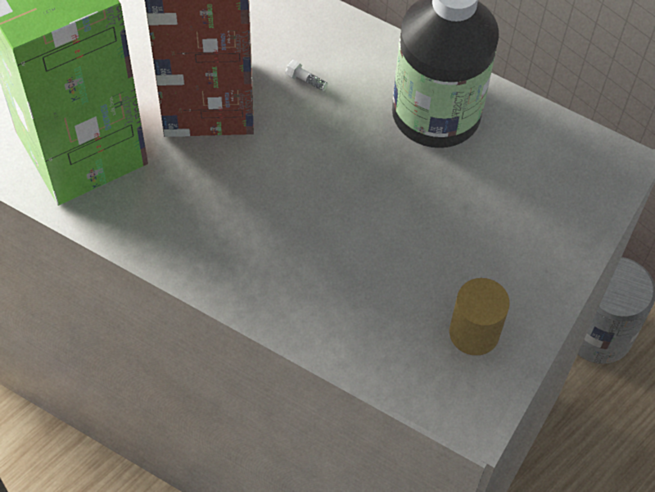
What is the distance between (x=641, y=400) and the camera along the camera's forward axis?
1.403 meters

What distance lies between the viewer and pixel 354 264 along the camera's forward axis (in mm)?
947

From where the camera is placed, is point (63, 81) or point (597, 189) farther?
point (597, 189)

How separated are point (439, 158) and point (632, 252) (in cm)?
91.2

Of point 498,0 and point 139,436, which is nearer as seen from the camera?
point 139,436

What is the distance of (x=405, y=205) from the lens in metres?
0.972

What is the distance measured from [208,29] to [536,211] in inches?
10.78

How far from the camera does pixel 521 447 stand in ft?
3.712

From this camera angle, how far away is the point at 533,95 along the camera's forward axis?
102.3cm

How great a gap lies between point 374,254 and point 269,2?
0.242m

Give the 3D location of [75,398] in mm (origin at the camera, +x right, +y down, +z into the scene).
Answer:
(-242, 147, 1280)

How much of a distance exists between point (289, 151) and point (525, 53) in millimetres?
806

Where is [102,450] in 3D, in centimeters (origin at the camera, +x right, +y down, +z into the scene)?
(-22.9, 20.8, 136.1)

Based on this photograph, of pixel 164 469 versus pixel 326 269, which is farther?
pixel 164 469

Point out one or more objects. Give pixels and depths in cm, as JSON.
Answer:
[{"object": "box", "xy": [71, 91], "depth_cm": 86.7}, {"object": "cylinder", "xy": [479, 316], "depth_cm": 87.6}]

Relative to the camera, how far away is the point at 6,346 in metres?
1.266

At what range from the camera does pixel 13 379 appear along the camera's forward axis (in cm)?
134.8

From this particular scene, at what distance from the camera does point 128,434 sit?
4.190 ft
